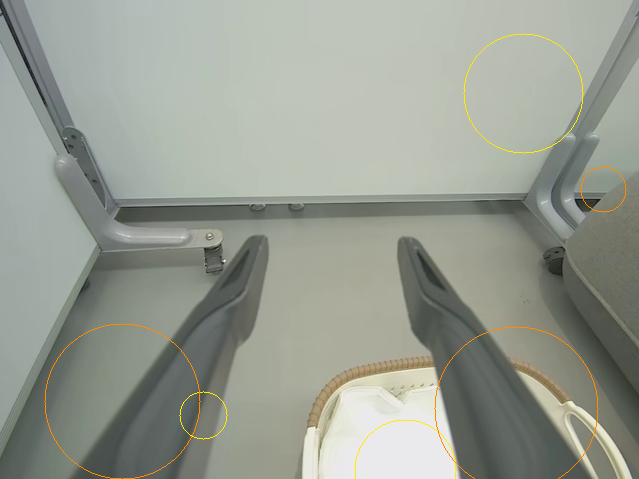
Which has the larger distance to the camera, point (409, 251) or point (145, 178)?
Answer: point (145, 178)
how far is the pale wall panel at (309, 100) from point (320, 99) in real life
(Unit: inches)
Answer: about 0.7 inches
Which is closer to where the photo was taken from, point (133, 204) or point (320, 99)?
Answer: point (320, 99)
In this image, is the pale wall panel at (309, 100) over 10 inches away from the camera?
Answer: yep
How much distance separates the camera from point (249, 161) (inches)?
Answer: about 24.8 inches
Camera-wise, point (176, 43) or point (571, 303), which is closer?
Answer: point (176, 43)
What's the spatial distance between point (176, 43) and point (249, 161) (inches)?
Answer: about 8.9 inches
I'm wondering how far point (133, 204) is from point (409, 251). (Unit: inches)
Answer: about 27.9 inches
